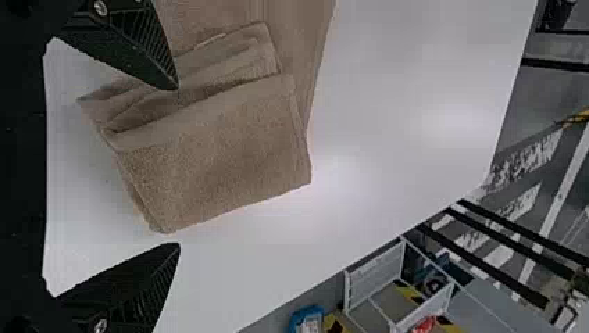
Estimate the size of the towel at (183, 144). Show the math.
True span ≈ 16.9 cm
Opposite edges: (121, 173), (295, 94)
Apparent span = √((295 − 121)² + (173 − 94)²) = 191 px
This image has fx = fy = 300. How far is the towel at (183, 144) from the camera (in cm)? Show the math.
Distance = focal length × true span / apparent span = 300 × 16.9 / 191 = 26.5 cm
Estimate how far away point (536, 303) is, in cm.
168.2
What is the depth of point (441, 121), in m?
0.515
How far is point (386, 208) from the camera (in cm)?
52.7
